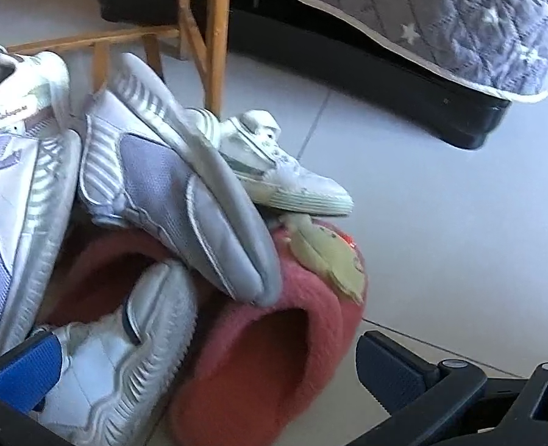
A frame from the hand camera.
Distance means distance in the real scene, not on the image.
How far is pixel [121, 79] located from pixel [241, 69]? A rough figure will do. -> 34 centimetres.
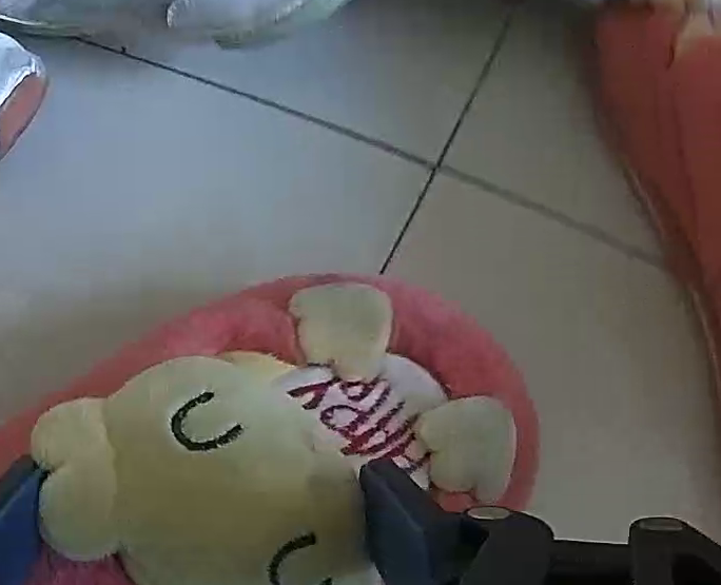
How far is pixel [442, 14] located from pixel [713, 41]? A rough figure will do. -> 12 centimetres.
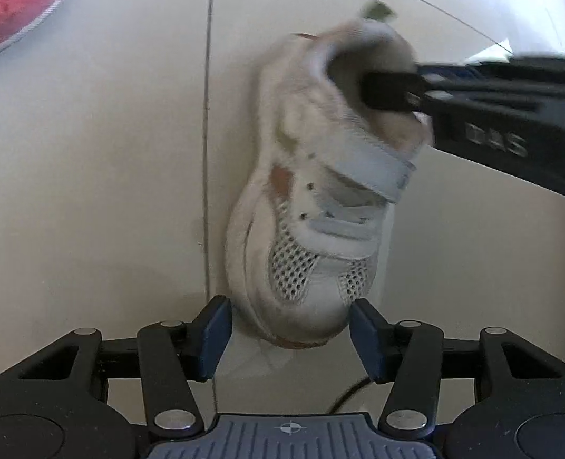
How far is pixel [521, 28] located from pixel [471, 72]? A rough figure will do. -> 37 centimetres.
